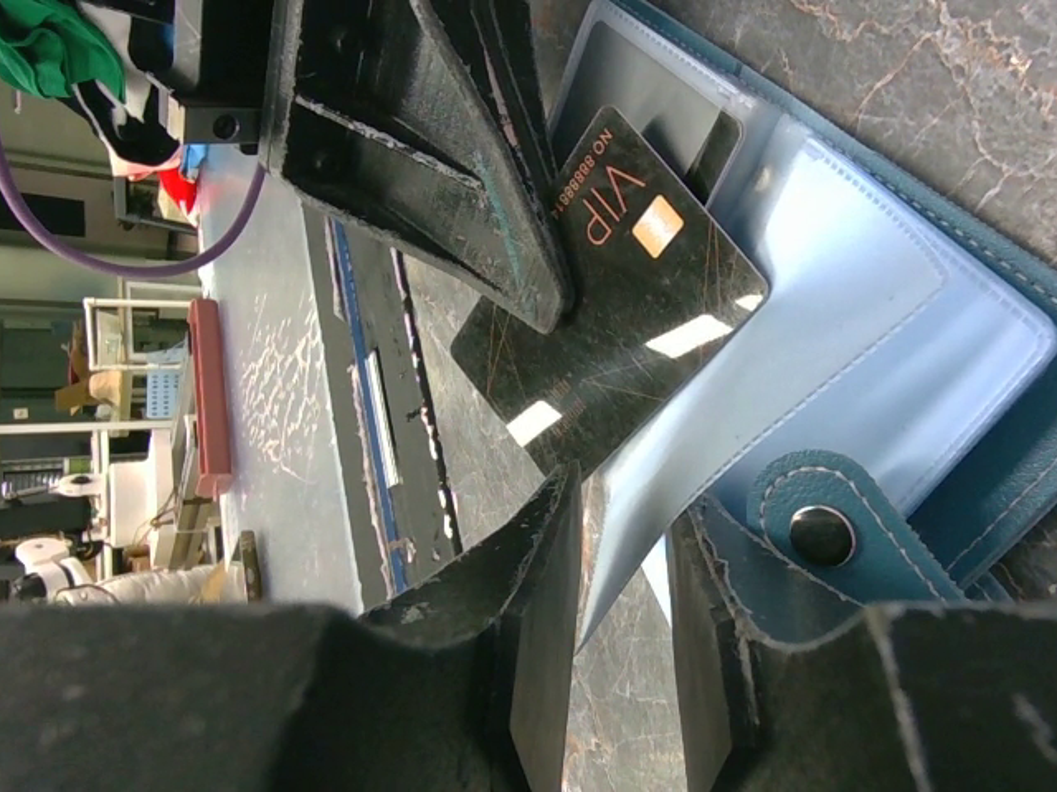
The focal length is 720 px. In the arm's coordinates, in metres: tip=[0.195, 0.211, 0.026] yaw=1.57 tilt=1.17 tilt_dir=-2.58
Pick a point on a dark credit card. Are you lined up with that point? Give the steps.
Dark credit card: at (577, 383)
Going straight down, the gripper lands at: (701, 471)
Offset right in the picture ≈ -0.027 m
Offset up in the picture ≈ 0.020 m
Picture right, in the arm's axes = (cos(yaw), sin(yaw)) = (cos(1.57), sin(1.57)) = (0.001, 1.000)
Picture up, in the arm's axes = (-sin(yaw), cos(yaw)) = (-1.000, 0.001)
Move = offset right * picture right + offset up * picture up = -0.027 * (0.001, 1.000) + 0.020 * (-1.000, 0.001) = (-0.020, -0.027) m
Target = tip + move = (0.195, 0.211) + (-0.020, -0.027) = (0.175, 0.184) m
Length of the move = sqrt((-0.020)^2 + (-0.027)^2) = 0.034 m
Lined up (within 0.02 m)? 0.034 >= 0.02, so no
